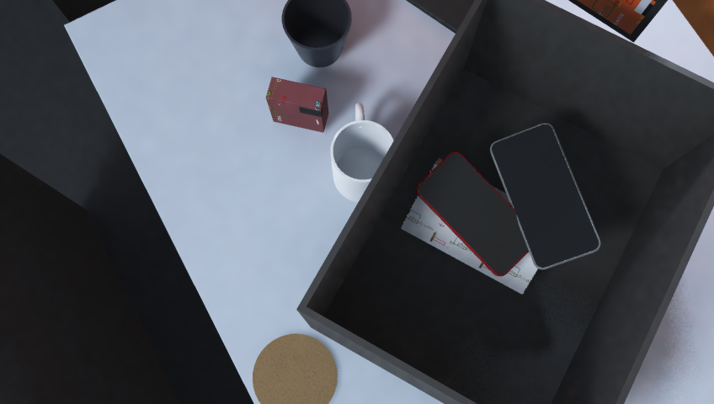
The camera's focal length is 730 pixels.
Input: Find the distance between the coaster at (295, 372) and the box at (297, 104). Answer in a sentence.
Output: The real-world distance between the coaster at (295, 372) and the box at (297, 104) is approximately 0.320 metres.
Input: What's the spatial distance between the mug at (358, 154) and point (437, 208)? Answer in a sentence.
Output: The distance separating the mug at (358, 154) and point (437, 208) is roughly 0.157 metres.
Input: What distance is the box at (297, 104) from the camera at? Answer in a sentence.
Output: In camera coordinates, the box at (297, 104) has a depth of 0.875 metres.
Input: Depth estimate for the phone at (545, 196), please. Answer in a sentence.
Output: The depth of the phone at (545, 196) is 0.834 metres.
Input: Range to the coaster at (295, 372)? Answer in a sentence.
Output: The distance between the lens and the coaster at (295, 372) is 0.875 metres.
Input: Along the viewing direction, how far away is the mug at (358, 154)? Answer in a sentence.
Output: The distance between the lens and the mug at (358, 154) is 0.942 metres.
